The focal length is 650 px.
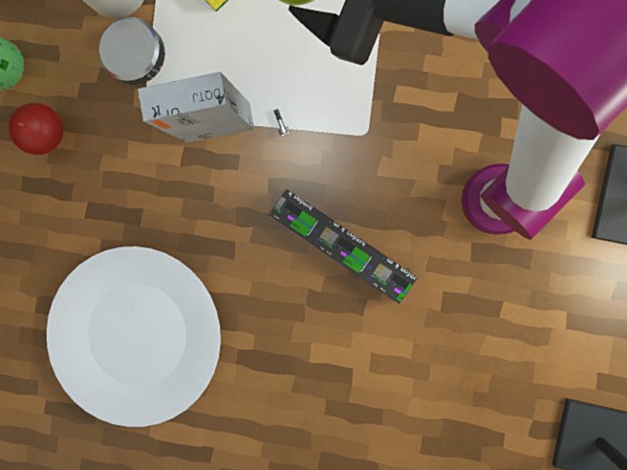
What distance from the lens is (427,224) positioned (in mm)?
858

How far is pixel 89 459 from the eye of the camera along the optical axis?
2.956ft

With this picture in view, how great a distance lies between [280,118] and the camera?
86.2cm

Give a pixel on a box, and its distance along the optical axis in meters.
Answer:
[343,246], 0.830 meters

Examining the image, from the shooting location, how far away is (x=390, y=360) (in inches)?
33.99

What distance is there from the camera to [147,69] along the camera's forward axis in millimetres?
855

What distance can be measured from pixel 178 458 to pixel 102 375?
0.154 meters

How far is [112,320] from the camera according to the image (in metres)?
0.893

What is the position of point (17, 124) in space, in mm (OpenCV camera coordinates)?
(-389, -145, 842)

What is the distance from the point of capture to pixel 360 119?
0.864 m

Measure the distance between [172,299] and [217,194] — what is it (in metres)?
0.157

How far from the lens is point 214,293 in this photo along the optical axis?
2.901ft

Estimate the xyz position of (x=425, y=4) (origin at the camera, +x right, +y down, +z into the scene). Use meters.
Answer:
(0.092, -0.189, 0.534)

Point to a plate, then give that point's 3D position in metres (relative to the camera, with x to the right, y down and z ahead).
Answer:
[133, 336], at (-0.249, 0.141, 0.891)

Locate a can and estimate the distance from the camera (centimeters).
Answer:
(131, 51), 85.5 centimeters

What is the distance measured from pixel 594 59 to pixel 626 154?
0.605 metres

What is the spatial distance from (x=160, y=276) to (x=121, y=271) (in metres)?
0.055
